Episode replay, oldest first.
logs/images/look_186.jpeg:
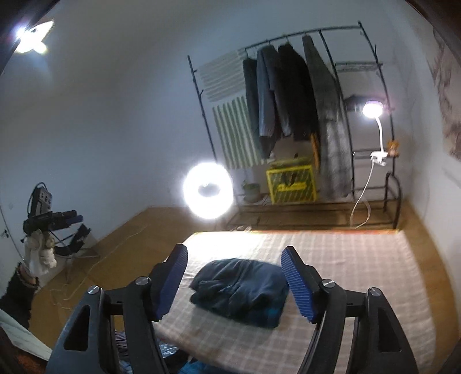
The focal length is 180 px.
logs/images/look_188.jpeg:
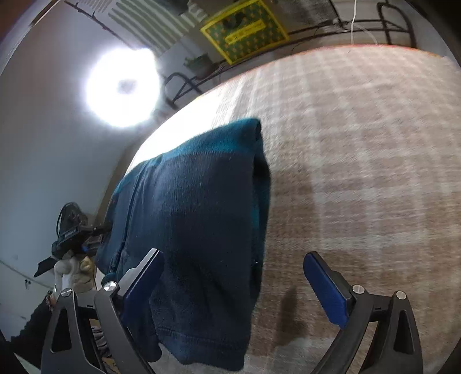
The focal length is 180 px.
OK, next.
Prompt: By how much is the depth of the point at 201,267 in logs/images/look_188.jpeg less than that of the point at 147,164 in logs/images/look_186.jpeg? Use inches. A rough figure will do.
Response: 90 inches

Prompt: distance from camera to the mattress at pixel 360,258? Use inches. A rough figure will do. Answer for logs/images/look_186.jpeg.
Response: 20 inches

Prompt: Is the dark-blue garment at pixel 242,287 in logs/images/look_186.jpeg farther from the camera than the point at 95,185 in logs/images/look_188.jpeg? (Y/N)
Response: N

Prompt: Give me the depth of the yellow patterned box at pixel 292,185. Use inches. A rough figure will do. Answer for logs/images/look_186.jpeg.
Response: 48 inches

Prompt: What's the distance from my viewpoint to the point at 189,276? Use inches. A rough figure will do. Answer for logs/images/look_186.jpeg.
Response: 29 inches

